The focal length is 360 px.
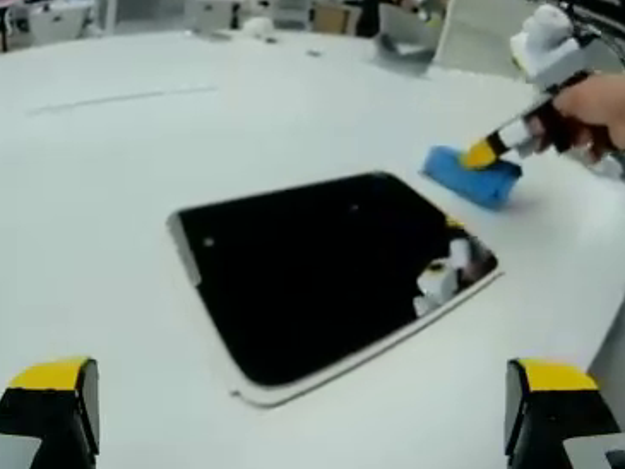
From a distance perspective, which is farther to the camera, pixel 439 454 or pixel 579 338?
pixel 579 338

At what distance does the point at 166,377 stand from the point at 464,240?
0.26 meters

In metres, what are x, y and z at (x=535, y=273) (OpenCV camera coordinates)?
(0.205, 0.039, 0.290)

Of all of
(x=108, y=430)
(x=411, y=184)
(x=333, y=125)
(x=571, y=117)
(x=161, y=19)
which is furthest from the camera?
(x=161, y=19)

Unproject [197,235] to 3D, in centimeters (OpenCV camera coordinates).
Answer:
(-8.2, 0.1, 25.3)

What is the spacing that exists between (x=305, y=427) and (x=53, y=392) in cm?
12.5

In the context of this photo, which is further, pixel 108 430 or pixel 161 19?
pixel 161 19

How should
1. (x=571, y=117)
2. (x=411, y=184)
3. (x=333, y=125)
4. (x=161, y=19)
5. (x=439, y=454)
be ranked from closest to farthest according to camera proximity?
(x=439, y=454) → (x=571, y=117) → (x=411, y=184) → (x=333, y=125) → (x=161, y=19)

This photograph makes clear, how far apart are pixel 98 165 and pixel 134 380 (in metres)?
0.24

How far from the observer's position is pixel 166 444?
0.467 feet

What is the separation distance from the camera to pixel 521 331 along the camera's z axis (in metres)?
0.23

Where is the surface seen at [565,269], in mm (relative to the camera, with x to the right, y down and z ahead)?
(255, 41, 302)

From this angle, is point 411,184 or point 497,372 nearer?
point 497,372

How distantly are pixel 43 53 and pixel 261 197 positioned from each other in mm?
836

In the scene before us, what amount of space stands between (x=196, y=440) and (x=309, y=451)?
2.12 inches

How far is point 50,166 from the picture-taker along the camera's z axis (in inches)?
11.54

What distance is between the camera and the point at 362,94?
61.1 centimetres

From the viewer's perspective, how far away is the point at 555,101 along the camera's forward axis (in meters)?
0.27

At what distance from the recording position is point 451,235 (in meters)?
0.30

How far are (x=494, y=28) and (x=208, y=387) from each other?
1439mm

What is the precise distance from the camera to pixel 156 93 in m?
0.48

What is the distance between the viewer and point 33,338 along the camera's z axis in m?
0.16

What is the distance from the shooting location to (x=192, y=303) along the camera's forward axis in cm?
21.1
